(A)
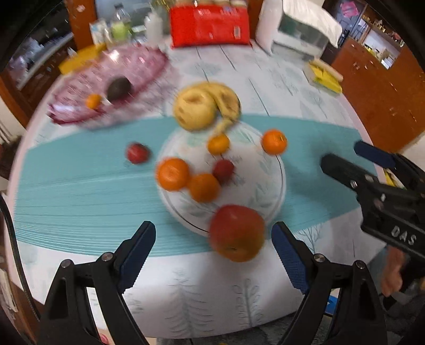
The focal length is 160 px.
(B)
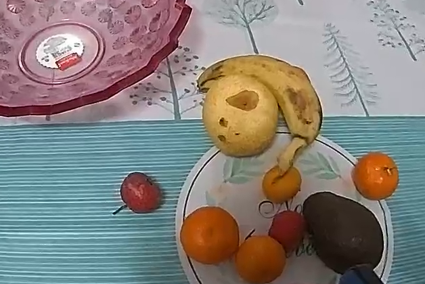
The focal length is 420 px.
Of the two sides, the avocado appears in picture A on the left.
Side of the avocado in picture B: right.
